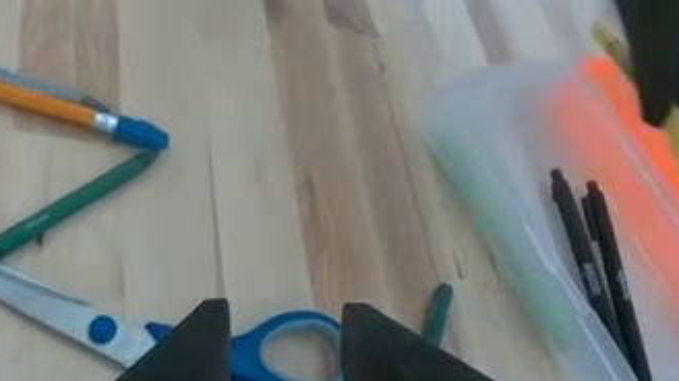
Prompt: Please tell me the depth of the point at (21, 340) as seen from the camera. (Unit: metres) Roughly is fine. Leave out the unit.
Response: 0.22

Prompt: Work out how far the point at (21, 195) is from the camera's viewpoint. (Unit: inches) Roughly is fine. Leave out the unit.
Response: 10

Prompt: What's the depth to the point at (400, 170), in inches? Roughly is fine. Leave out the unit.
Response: 15

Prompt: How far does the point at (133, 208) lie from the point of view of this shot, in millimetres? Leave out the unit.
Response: 273

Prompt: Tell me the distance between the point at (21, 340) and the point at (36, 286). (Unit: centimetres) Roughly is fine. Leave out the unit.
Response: 2

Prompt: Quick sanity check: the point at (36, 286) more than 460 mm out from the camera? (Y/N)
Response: N

